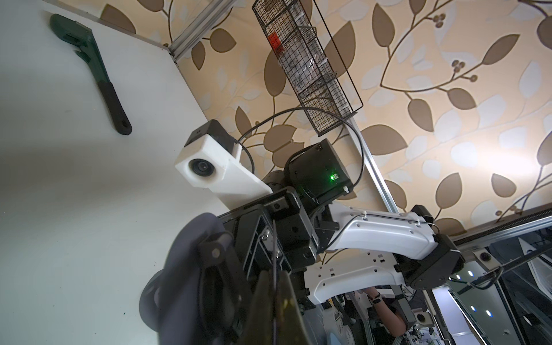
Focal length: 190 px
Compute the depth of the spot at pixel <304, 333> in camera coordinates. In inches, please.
From the viewpoint of this photo, the spot at pixel <304, 333> is 2.4 inches away.
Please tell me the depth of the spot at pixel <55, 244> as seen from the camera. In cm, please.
Relative to the camera, the spot at pixel <55, 244> sits at a depth of 23.9 centimetres.
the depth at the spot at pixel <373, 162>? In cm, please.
The distance from the camera to the spot at pixel <373, 162> is 63.0 centimetres.
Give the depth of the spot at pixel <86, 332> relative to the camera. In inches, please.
The spot at pixel <86, 332> appears at a camera distance of 9.1 inches.
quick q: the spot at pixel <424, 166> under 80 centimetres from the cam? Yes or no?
yes
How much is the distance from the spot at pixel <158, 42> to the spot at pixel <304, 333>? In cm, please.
The segment joining the spot at pixel <158, 42> and the spot at pixel <304, 333> has a length of 83.6 centimetres.
